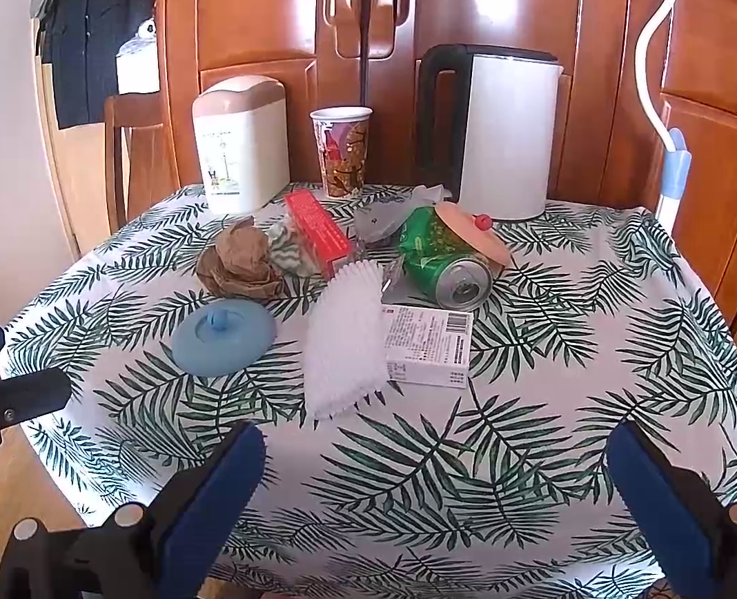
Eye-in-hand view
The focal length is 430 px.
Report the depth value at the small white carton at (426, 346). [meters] 0.311
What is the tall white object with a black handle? Kettle
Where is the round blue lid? It is on the leaf-patterned tablecloth, next to the crumpled brown paper.
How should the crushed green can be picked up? Grip it gently around its body and avoid any sharp creases.
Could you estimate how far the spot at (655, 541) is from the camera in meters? 0.070
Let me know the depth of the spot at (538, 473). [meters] 0.233
